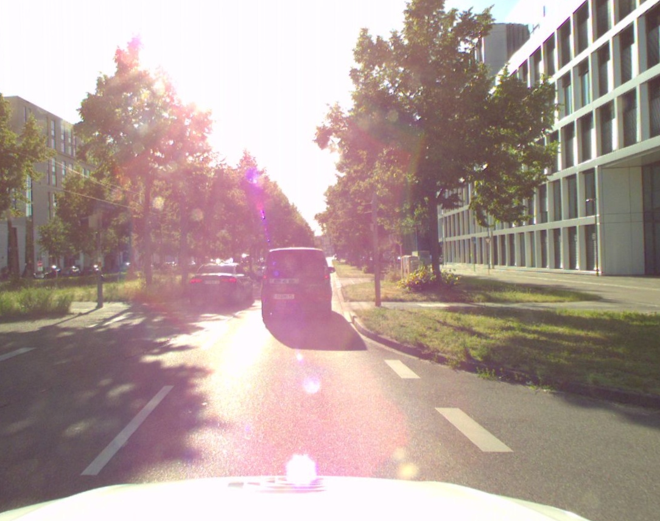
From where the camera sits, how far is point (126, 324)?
44.0ft

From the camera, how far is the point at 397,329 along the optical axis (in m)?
11.8

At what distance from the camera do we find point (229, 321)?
1381cm

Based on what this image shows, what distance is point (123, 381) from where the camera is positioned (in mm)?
7194

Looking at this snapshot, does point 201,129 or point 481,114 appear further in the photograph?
point 201,129

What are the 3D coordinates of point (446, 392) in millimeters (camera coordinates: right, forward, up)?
(1291, 6966, -1493)

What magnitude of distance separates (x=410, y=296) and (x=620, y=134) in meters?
20.5

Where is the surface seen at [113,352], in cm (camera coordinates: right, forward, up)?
(-362, 949, -150)

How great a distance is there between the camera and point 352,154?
2324cm

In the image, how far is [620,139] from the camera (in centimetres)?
3441

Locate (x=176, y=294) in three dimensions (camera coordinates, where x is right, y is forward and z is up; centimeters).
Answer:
(-599, 2214, -130)

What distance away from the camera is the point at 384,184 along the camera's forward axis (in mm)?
24301

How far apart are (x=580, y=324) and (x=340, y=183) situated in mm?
50901

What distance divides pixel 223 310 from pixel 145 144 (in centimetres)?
779

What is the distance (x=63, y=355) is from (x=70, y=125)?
14.6m

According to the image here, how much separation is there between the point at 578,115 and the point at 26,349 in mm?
38205

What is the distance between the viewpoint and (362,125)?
19.2m

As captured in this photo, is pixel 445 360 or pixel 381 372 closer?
pixel 381 372

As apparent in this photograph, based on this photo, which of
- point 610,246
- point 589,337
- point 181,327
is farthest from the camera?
point 610,246

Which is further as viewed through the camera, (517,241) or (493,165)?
(517,241)

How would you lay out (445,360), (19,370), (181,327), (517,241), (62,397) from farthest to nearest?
(517,241)
(181,327)
(445,360)
(19,370)
(62,397)

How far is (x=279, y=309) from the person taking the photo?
13810 millimetres

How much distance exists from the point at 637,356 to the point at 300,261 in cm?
742
